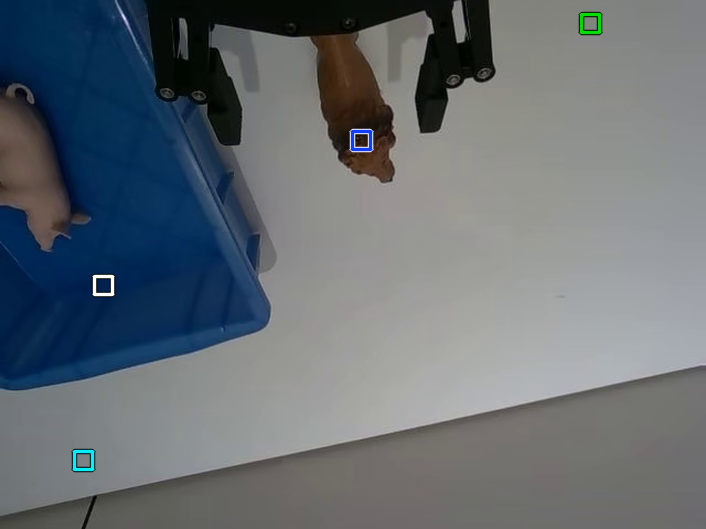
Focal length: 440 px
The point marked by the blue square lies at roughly 21 centimetres from the camera.
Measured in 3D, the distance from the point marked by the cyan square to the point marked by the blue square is 44 centimetres.
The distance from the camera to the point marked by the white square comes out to 31 centimetres.
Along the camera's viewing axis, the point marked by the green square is 25 centimetres out.
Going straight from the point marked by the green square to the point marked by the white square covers 36 centimetres.
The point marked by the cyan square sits 43 centimetres from the camera.
